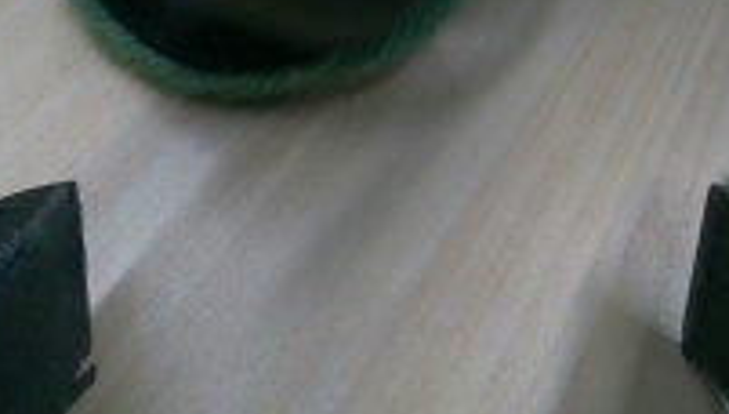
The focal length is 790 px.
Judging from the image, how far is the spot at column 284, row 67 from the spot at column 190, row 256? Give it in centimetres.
Roughly 3.1 centimetres in a straight line.

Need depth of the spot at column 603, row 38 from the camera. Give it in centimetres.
It's roughly 12.9 centimetres from the lens.

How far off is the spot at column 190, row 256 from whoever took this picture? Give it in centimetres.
It's roughly 10.9 centimetres from the lens.

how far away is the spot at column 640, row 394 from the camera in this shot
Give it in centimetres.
Estimated at 10.4 centimetres.

